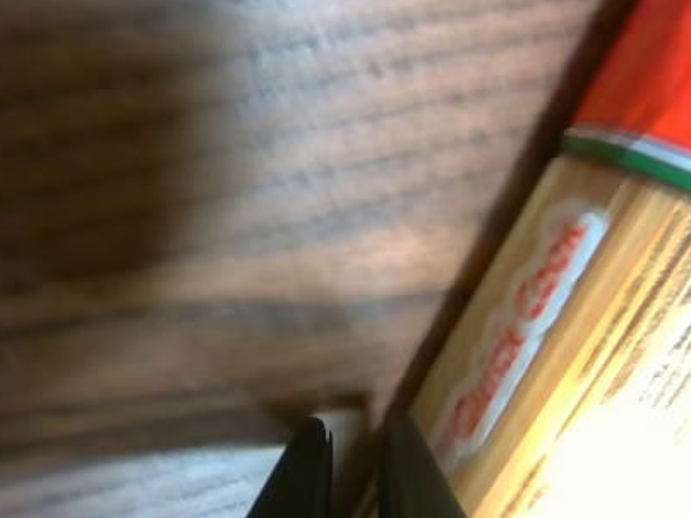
<question>Is the gap between the camera and the surface at [311, 235] smaller than 12 cm?
A. No
B. Yes</question>
<answer>B</answer>
<question>Depth estimate for the surface at [110, 513], please.
A. 9.4 cm
B. 2.0 cm
C. 20.1 cm
D. 4.4 cm</question>
<answer>A</answer>
<question>How far away from the viewer does the surface at [438, 170] sit?
A. 9.3 cm
B. 19.3 cm</question>
<answer>A</answer>
<question>Estimate how far the surface at [515, 361] lies from the surface at [110, 513] in the physical scene.
A. 3.6 cm
B. 7.2 cm</question>
<answer>B</answer>
<question>Distance between the surface at [208, 427] and the surface at [438, 170] please
A. 5.8 cm
B. 9.3 cm</question>
<answer>A</answer>
<question>From where this photo was taken, how far away is the surface at [515, 361]?
A. 1.7 cm
B. 3.0 cm
C. 5.2 cm
D. 9.2 cm</question>
<answer>D</answer>
